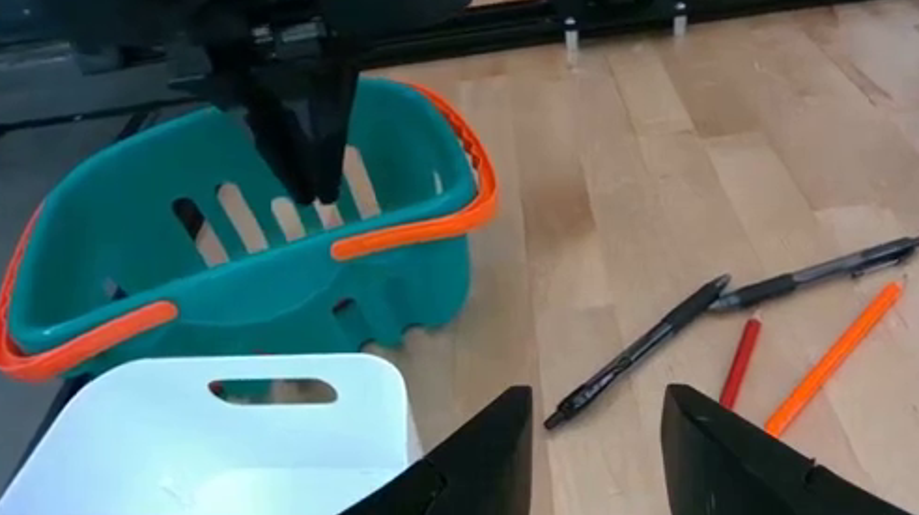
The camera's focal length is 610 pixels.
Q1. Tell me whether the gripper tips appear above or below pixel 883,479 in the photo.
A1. In the photo, the gripper tips are above pixel 883,479.

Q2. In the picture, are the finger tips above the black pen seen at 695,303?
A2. No.

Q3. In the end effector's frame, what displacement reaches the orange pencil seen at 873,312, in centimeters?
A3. The fingertips will meet the orange pencil seen at 873,312 after a gripper-frame move of 16.9 cm to the right, 6.0 cm down and 21.3 cm forward.

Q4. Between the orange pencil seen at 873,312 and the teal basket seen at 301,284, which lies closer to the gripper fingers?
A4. The nearer one: the teal basket.

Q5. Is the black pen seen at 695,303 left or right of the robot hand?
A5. I'm going with right.

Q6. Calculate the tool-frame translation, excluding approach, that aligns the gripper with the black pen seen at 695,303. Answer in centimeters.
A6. To center the black pen seen at 695,303 on the tool axis, the gripper moves 7.4 cm to the right and 5.9 cm down.

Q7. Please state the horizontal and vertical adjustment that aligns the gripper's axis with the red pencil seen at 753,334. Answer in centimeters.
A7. To line the gripper up with the red pencil seen at 753,334 in its own frame, it should move 10.1 cm to the right and 7.0 cm down.

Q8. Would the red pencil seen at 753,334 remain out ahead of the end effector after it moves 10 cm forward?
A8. Yes.

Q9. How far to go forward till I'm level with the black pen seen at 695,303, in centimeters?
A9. Looks like 22.4 cm.

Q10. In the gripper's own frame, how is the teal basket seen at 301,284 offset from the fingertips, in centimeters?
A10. Measured from the fingertips in the tool frame, the teal basket seen at 301,284 lies 12.0 cm to the left, 2.8 cm down and 16.0 cm forward.

